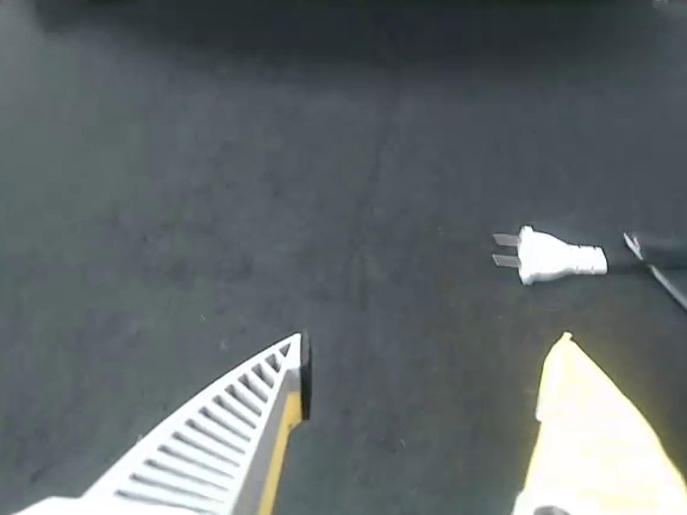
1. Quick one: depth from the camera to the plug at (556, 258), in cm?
24.5 centimetres
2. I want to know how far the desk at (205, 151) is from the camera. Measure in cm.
30.2 centimetres
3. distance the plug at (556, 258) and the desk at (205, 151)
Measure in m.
0.191 metres
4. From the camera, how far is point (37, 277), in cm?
27.1 centimetres
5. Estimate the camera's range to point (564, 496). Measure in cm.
7.6 centimetres
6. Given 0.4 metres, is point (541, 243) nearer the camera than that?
Yes
